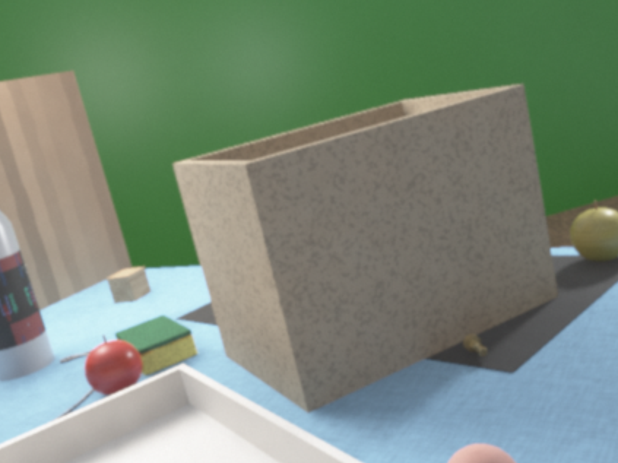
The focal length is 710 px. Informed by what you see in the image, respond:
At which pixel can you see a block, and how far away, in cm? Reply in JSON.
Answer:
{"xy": [129, 285], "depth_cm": 110.4}

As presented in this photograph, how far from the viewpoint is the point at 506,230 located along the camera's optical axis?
27.12 inches

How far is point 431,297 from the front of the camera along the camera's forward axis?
0.65 metres

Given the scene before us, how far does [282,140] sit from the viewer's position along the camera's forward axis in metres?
0.78

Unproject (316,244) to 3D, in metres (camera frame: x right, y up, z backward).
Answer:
(0.006, -0.011, -0.594)

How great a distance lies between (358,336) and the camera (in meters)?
0.62

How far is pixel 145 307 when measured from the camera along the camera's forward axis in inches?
41.85

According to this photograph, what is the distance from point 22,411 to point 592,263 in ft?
2.14

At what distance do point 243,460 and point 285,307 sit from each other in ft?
0.41

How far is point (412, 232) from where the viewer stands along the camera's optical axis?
2.094ft

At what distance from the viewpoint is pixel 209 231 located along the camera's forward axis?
69.4 cm

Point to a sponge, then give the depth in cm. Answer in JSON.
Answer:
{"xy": [159, 342], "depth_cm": 78.5}

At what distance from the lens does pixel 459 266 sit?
666mm

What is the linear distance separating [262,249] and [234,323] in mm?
159

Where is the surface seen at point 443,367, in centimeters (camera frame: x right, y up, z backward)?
(12.1, -12.2, -63.4)
